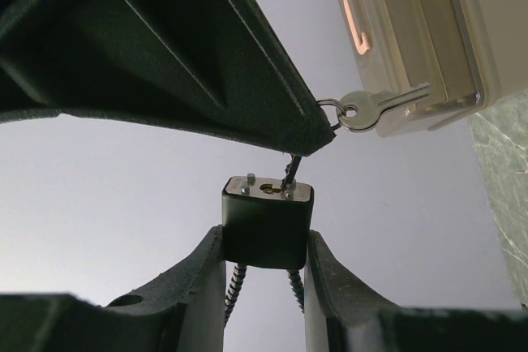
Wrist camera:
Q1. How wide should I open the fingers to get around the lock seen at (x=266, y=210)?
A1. 3.2 centimetres

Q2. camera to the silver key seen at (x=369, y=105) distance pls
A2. 12.1 centimetres

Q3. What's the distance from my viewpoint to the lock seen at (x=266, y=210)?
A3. 12.6 centimetres

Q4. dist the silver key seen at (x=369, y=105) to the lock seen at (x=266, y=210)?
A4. 5.2 centimetres

